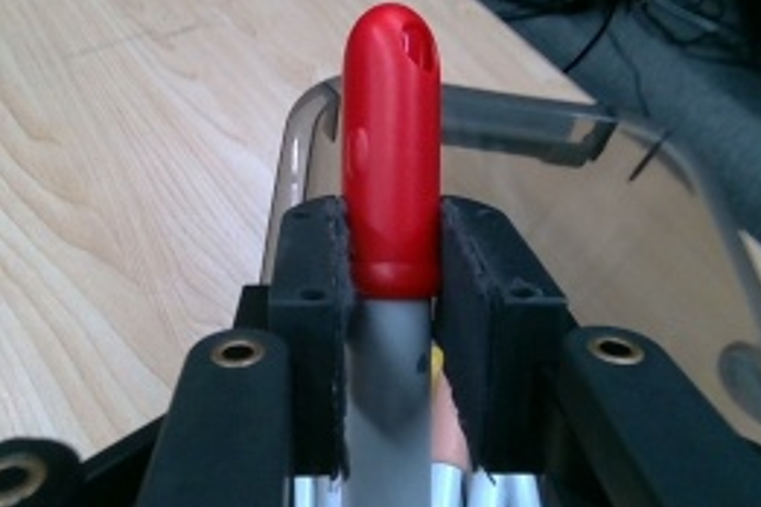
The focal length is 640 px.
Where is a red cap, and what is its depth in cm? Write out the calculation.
Location: (392, 65)
Edge pixels: (342, 151), (438, 151)
Apparent size = 438 - 342 = 96 px
Physical size: about 1.7 cm
Depth = focal length * physical size / apparent size = 640 * 1.7 / 96 = 11.3 cm
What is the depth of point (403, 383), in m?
0.098
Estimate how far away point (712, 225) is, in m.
0.226
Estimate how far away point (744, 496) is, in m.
0.049
